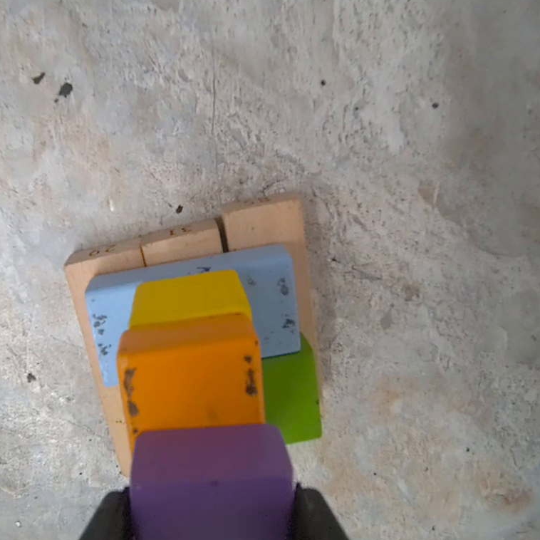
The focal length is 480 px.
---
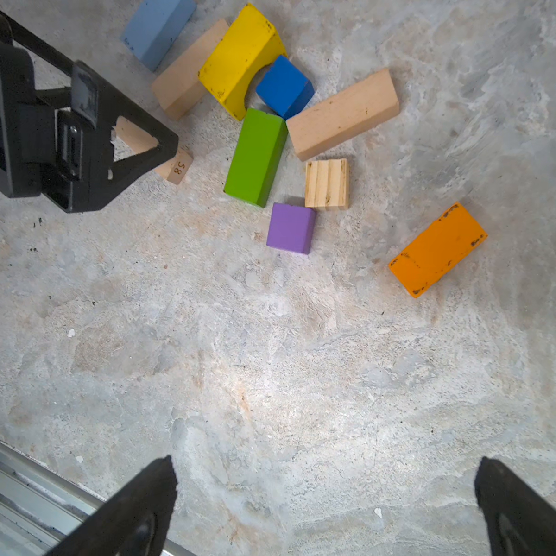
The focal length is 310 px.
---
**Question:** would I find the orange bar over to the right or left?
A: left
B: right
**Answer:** B

